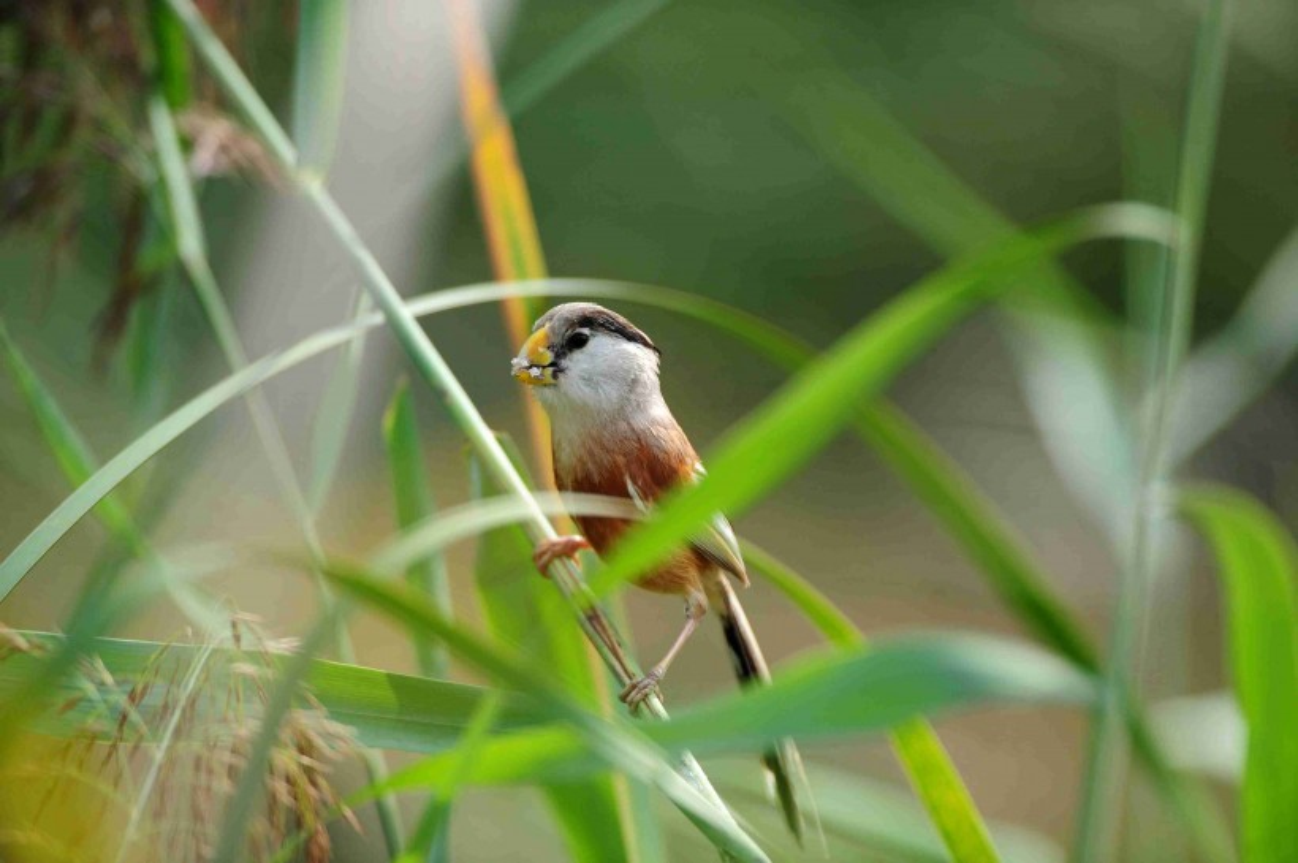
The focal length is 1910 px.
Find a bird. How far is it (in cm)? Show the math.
Position in the image: (638, 469)
Opposite edges: (553, 307), (800, 840)
Span in the image = sqrt((800 - 553)**2 + (840 - 307)**2) = 587 px
Physical span ~ 16.0 cm
Distance from the camera = focal length * physical span / span in the image = 1910 * 16.0 / 587 = 52.1 cm
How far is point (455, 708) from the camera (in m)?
0.441
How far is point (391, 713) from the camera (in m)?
0.443
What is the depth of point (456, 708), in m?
0.440
